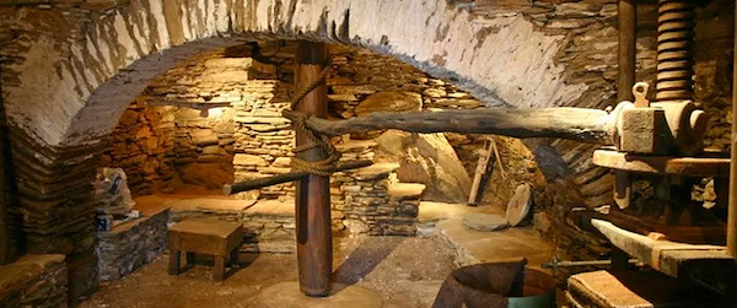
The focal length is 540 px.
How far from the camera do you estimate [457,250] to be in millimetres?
5672

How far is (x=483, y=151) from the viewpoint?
24.9ft

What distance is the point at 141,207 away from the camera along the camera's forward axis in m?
6.38

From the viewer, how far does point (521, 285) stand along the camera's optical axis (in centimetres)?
316

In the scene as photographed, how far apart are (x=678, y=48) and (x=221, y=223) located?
5026 mm

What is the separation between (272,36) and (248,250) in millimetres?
3559

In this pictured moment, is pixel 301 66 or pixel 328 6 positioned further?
pixel 301 66

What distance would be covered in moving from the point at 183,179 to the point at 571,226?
6478mm

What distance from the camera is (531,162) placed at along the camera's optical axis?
6.57 metres

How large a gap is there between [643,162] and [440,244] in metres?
4.98

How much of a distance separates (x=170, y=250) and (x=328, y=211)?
6.72 feet

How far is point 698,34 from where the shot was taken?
245cm

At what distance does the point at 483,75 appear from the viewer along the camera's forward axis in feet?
8.96

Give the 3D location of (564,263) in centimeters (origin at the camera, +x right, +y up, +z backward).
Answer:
(80, -45, -220)

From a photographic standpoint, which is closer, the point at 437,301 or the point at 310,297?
the point at 437,301

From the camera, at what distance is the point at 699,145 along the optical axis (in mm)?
1425

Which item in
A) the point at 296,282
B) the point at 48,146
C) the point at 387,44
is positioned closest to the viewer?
the point at 387,44

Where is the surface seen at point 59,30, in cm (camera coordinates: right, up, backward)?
(-211, 85, -370)

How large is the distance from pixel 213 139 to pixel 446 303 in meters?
6.21

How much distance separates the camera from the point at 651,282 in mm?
1516

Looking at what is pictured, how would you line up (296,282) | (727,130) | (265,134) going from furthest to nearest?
(265,134) > (296,282) > (727,130)

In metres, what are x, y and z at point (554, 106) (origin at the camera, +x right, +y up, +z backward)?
(0.90, 0.23, -2.62)

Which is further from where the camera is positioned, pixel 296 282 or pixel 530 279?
pixel 296 282
